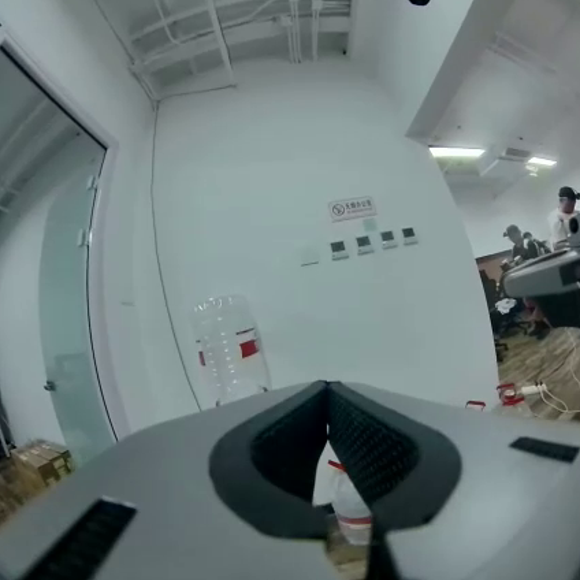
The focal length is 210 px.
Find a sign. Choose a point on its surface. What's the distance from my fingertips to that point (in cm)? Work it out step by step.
Where the fingertips would meet: at (334, 377), depth ≈ 11.0 cm
Sign: at (348, 208), depth ≈ 107.5 cm
Ahead = object depth − fingertip depth = 107.5 − 11.0 = 96.5 cm
Right of the fingertips ≈ 14.1 cm
Down from the fingertips ≈ -45.4 cm
Total distance = √(ahead² + right² + down²) = √(96.5² + 14.1² + (-45.4)²) = 107.6 cm
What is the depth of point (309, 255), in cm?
102.6
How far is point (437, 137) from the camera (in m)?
2.724
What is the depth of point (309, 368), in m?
0.949
